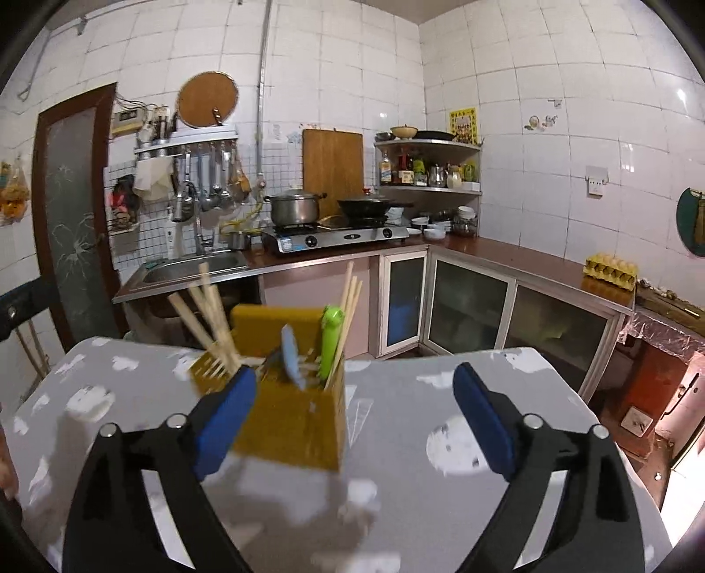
[request] Depth of the L-shaped kitchen counter seen at column 506, row 256 from the viewer? A rough figure will do.
[reply] ~122 cm
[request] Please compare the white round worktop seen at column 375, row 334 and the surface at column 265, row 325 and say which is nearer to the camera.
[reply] not in this picture
[request] From where this photo was taken, how far away is the green handle? A rough figure will do.
[reply] ~27 cm
[request] Guess how far the surface at column 207, row 187 is from the lens. A rough figure will do.
[reply] ~125 cm
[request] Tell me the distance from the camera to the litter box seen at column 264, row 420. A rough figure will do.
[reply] not in frame
[request] Locate any holder and estimate the distance from the camera (centimeters).
[reply] column 291, row 423, 23 cm
[request] For the log: distance between the surface at column 136, row 390 and the surface at column 140, row 414? A rough figure will do.
[reply] ~7 cm
